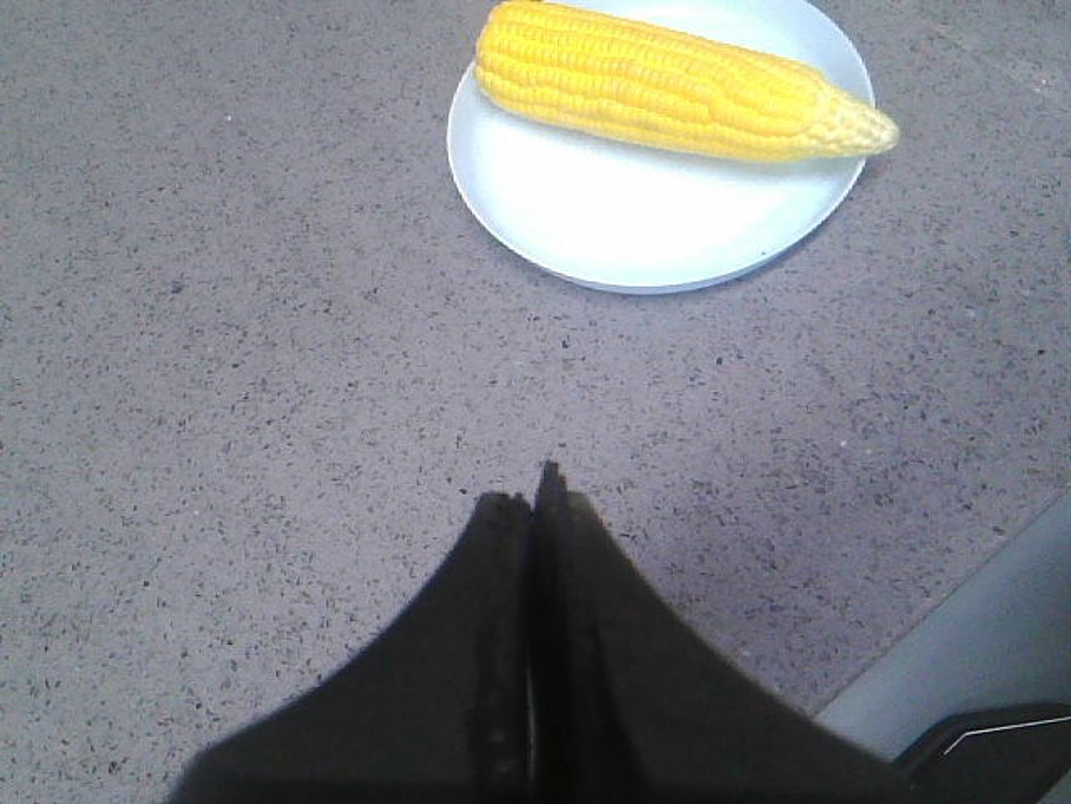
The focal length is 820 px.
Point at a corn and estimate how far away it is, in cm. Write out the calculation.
Pixel: (559, 66)
Edge pixels: (477, 44), (894, 144)
Apparent size = √((894 - 477)² + (144 - 44)²) = 429 px
True size ≈ 18.0 cm
Distance from the camera = focal length · true size / apparent size = 820 · 18.0 / 429 = 34.4 cm
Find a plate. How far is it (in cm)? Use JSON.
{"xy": [614, 216], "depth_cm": 35.6}
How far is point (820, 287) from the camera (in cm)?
33.0
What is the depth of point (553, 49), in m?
0.350
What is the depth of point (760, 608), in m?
0.276
